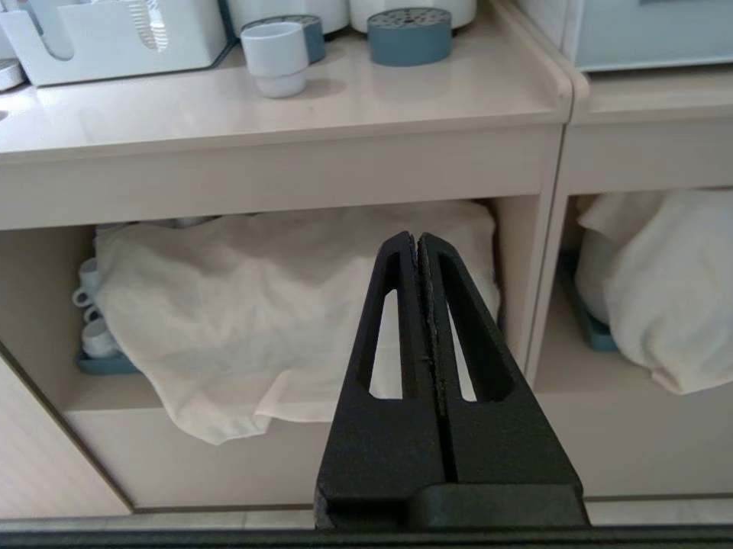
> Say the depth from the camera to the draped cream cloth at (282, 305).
83.0 cm
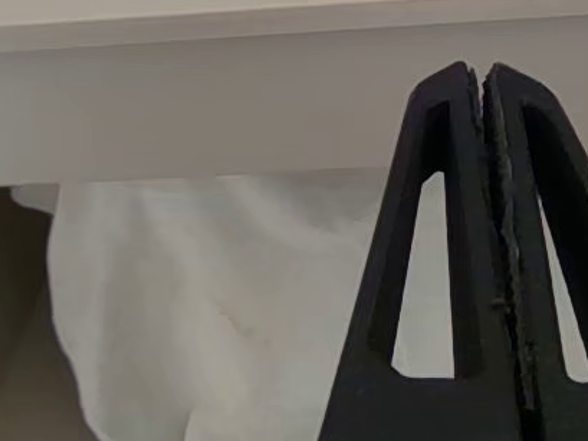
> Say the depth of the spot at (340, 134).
45.5 cm
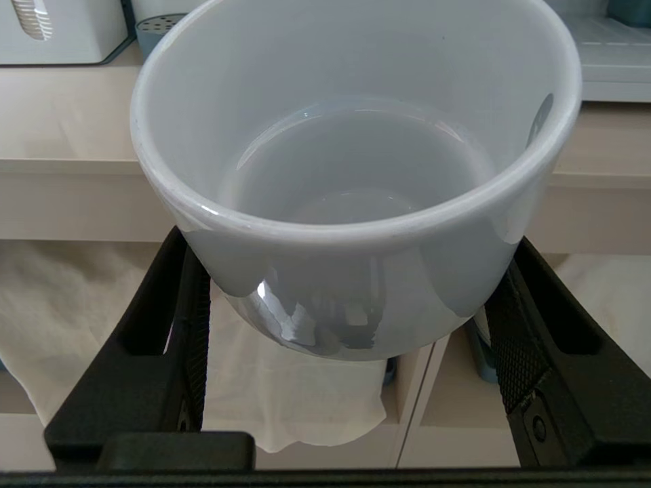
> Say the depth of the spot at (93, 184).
41.2 cm
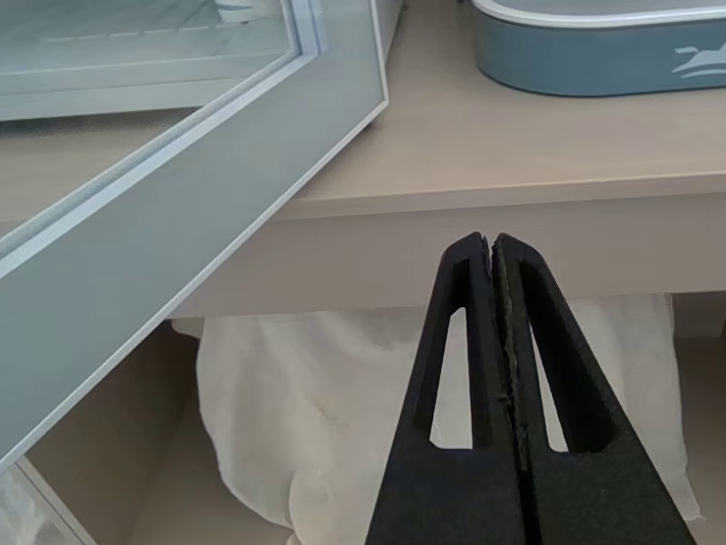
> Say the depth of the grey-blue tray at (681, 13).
43.5 cm
